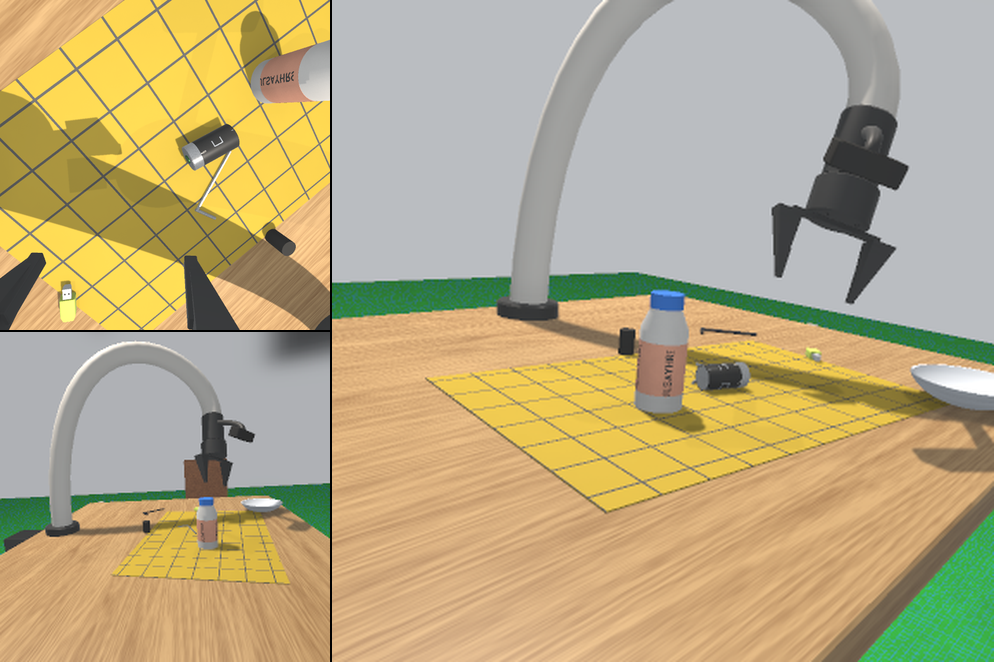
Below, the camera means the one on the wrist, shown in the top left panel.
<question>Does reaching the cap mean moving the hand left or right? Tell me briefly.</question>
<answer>The cap? right.</answer>
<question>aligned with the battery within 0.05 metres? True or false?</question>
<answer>False</answer>
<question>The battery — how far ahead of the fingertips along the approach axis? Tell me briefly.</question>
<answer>Roughly 0.107 metres.</answer>
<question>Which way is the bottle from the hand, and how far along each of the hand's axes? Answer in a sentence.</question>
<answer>Go 0.128 metres right, 0.086 metres up and 0.104 metres forward.</answer>
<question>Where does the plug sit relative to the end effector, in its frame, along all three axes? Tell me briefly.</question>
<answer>Should be 0.070 metres left, 0.123 metres down and 0.048 metres forward.</answer>
